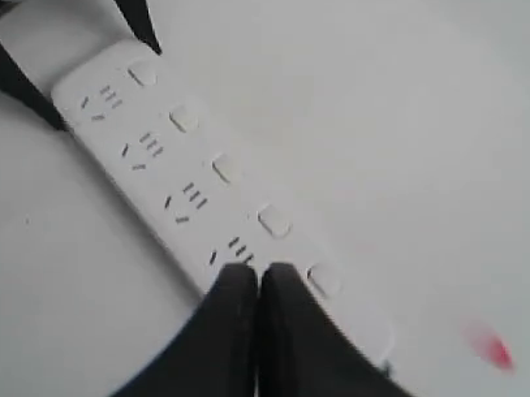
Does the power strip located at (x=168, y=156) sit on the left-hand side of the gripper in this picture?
yes
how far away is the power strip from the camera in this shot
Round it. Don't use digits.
thirty-eight centimetres
